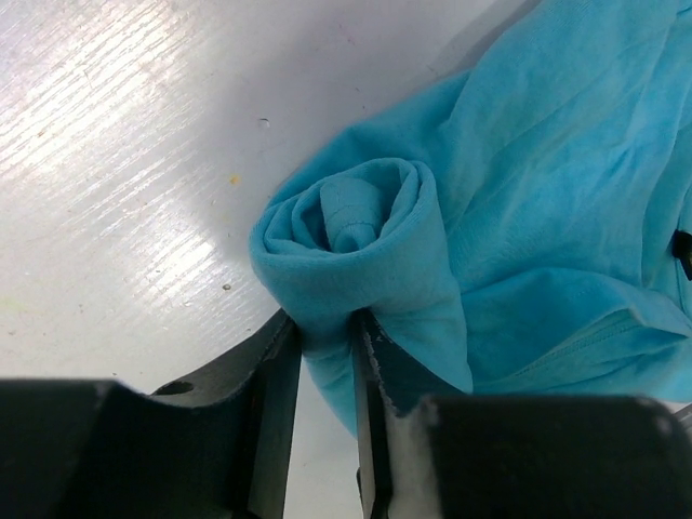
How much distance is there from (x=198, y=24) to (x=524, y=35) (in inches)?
3.66

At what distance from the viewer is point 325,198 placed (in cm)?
12.6

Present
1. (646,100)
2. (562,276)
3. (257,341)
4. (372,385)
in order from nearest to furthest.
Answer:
(372,385) < (257,341) < (646,100) < (562,276)

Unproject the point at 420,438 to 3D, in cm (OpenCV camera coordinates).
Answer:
(0.7, 1.7, 4.1)

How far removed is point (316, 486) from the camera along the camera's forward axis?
0.243 metres

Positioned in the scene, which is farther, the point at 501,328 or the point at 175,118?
the point at 501,328

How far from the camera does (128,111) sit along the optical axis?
0.408 feet

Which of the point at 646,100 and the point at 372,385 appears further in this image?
the point at 646,100

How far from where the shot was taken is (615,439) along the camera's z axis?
0.031 meters

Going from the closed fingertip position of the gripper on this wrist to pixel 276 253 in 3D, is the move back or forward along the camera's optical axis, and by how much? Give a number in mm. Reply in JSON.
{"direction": "back", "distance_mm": 25}

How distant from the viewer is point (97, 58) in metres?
0.116

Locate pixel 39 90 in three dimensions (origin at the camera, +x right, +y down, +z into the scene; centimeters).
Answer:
(-8.5, -4.8, 11.7)

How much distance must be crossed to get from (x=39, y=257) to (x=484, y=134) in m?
0.152

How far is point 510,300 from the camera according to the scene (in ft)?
0.587

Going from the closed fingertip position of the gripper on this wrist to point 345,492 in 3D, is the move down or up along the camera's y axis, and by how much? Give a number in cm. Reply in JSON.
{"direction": "down", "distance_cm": 12.1}

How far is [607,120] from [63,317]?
207 millimetres

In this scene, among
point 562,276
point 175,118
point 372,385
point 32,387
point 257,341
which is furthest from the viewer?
point 562,276

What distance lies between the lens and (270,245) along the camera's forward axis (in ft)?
0.411

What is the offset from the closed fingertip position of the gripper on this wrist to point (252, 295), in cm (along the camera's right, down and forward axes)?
(-3.0, -0.5, 1.7)

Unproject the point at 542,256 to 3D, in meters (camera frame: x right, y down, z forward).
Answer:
(0.083, -0.002, 0.178)

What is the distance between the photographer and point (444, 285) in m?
0.152

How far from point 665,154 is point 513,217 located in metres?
0.064

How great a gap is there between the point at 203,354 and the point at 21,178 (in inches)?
3.53

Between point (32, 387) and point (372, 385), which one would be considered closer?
point (32, 387)

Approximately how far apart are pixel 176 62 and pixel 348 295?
0.274 feet

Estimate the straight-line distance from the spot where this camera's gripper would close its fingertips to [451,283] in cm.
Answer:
4.7

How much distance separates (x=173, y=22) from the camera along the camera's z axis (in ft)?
0.379
